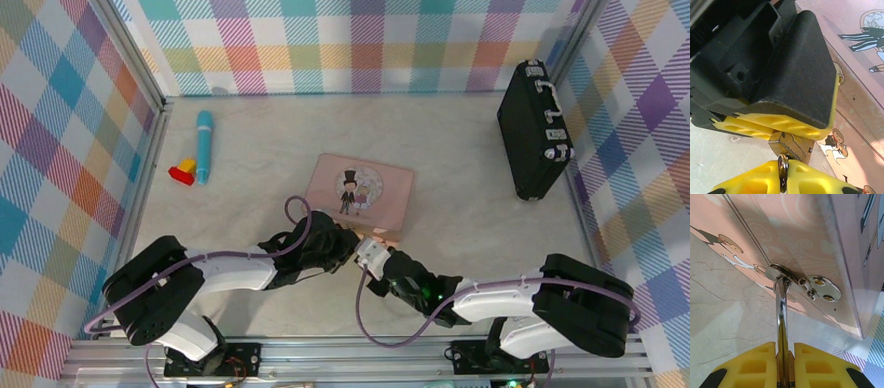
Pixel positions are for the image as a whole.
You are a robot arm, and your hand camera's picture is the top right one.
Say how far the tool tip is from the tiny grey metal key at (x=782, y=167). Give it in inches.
0.6in
